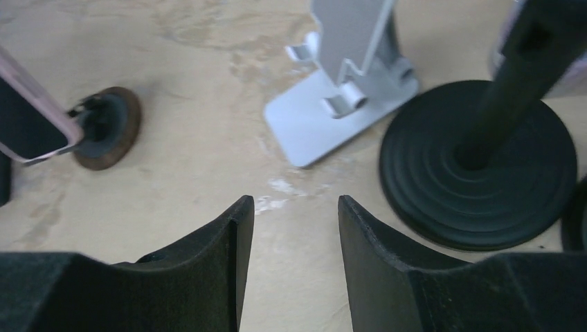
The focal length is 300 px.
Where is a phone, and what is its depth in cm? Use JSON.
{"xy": [41, 133], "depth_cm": 24.2}
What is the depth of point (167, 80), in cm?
30.9
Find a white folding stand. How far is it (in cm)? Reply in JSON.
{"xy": [298, 117], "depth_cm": 23.9}
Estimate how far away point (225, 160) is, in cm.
26.1
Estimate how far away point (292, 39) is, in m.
0.271
